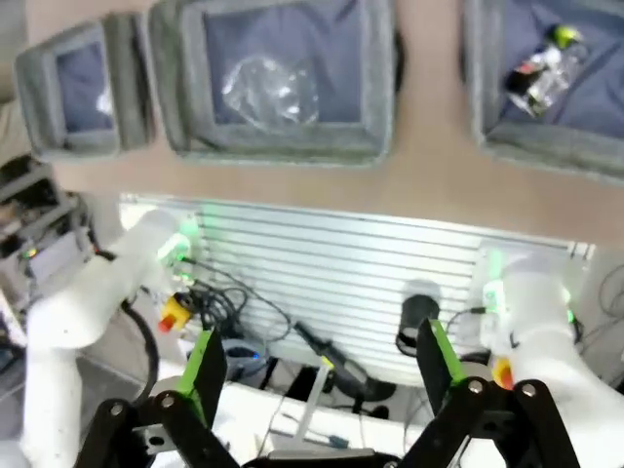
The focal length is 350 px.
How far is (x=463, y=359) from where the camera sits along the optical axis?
0.73 metres

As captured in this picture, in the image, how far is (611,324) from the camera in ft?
4.27

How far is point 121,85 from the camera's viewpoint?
0.42 m

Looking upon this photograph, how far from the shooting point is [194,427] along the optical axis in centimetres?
8.3

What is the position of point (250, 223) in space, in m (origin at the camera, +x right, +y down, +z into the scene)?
(-0.121, -0.040, 0.726)

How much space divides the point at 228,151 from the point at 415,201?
25.6 centimetres

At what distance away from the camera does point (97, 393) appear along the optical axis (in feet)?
10.00

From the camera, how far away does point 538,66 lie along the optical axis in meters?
0.28

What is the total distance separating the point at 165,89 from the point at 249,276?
0.49m

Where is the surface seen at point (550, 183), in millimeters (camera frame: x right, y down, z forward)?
(304, -75, 374)

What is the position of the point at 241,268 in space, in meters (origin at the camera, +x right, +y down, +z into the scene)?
(-0.154, 0.057, 0.799)

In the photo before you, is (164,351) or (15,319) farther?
(164,351)

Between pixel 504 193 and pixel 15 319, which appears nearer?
pixel 504 193

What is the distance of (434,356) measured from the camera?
117mm

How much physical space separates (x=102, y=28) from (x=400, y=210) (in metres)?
0.47

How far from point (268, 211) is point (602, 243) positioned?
587 mm

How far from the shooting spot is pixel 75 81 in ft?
1.66

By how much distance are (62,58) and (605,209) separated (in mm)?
916

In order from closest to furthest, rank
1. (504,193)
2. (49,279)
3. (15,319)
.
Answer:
(504,193), (15,319), (49,279)

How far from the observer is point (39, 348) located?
47.3 centimetres

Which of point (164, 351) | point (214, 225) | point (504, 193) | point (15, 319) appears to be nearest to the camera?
point (504, 193)

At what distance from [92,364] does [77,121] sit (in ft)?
12.46

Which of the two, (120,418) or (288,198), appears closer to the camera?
(120,418)
